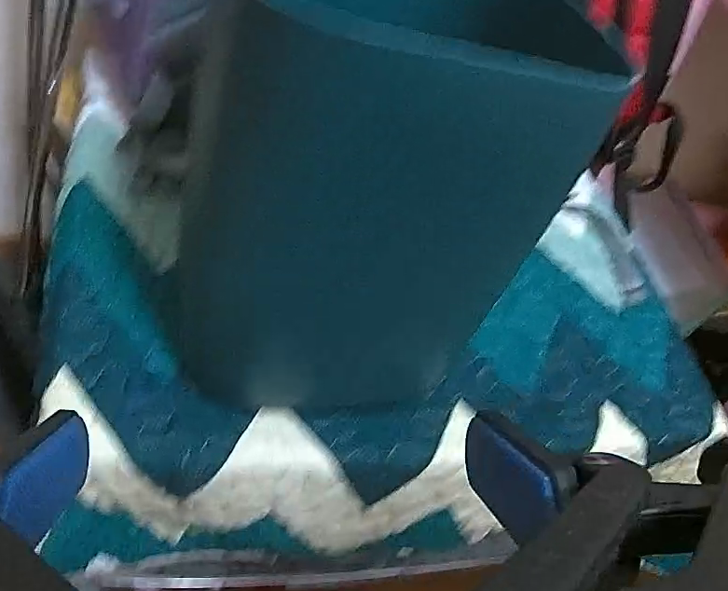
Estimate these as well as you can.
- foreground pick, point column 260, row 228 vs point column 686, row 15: point column 260, row 228
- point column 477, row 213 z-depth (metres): 0.365
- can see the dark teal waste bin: yep
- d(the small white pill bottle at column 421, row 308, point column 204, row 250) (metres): can't see any small white pill bottle
